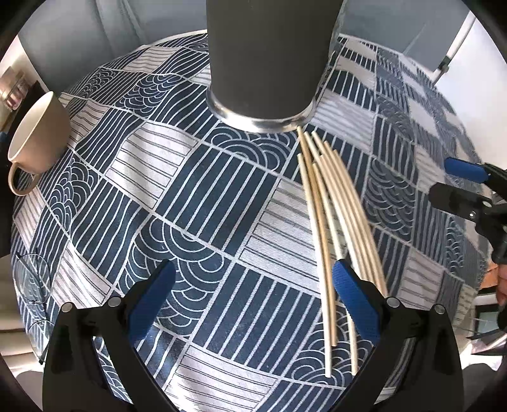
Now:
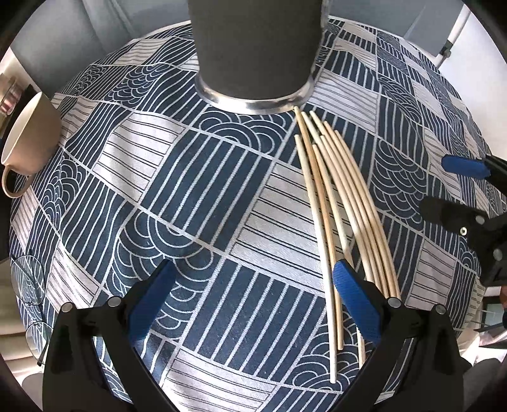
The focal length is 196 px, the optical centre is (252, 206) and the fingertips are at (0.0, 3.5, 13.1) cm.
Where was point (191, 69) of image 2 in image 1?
[202, 83]
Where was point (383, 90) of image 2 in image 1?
[380, 110]
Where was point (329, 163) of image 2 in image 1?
[327, 180]
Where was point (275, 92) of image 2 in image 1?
[282, 112]
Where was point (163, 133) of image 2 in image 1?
[177, 146]
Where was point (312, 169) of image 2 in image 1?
[312, 185]
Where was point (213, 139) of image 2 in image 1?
[224, 154]
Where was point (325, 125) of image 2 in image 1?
[325, 145]
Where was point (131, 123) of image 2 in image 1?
[145, 132]
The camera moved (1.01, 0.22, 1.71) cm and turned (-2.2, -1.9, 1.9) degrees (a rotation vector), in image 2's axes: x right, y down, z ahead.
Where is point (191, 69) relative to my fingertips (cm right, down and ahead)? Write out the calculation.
In image 1: (202, 83)
Lens distortion: too large to triangulate
Depth by eye: about 17.0 cm
Right of the camera: about -6.8 cm
Down from the camera: about -15.2 cm
Offset = (right, down, depth) - fingertips = (-6.8, -15.2, 17.0) - (0.0, 3.5, 13.1) = (-6.8, -18.7, 3.9) cm
If I closed now, would that point be between the fingertips? no
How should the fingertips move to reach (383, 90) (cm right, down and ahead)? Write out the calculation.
In image 1: (380, 110)
Lens distortion: too large to triangulate
Depth by eye: about 17.4 cm
Right of the camera: about 16.7 cm
Down from the camera: about -14.8 cm
Offset = (right, down, depth) - fingertips = (16.7, -14.8, 17.4) - (0.0, 3.5, 13.1) = (16.7, -18.3, 4.3) cm
If I closed now, would that point be between the fingertips? no
